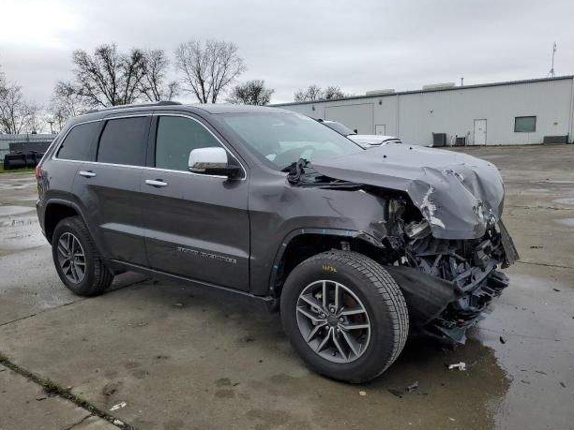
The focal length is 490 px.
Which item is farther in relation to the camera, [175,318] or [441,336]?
[175,318]

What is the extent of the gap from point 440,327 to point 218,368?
1496mm

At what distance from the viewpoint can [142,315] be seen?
433 centimetres

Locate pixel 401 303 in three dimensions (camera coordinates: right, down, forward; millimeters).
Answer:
(673, 522, 2860)

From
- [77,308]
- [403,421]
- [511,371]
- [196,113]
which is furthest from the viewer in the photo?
[77,308]

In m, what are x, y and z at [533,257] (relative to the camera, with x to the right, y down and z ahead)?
(2.89, 0.49, 5.73)

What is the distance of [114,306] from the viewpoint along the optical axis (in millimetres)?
4550

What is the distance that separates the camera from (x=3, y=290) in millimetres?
5081

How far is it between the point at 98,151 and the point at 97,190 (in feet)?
1.31

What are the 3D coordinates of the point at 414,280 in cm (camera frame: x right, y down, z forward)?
(76, 39, 291)

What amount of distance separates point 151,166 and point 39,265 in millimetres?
3008

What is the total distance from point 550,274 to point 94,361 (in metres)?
4.42

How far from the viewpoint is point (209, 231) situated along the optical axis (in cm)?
360

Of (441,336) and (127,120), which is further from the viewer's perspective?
(127,120)

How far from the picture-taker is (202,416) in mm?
2783

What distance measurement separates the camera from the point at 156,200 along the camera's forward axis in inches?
154

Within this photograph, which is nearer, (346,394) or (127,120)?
(346,394)

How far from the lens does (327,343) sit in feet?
10.4

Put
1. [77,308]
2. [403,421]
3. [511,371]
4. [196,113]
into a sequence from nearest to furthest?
1. [403,421]
2. [511,371]
3. [196,113]
4. [77,308]

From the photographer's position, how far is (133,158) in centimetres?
418

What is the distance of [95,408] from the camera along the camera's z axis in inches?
112

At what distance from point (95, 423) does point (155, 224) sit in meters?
1.67

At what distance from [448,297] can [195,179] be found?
1.97 m
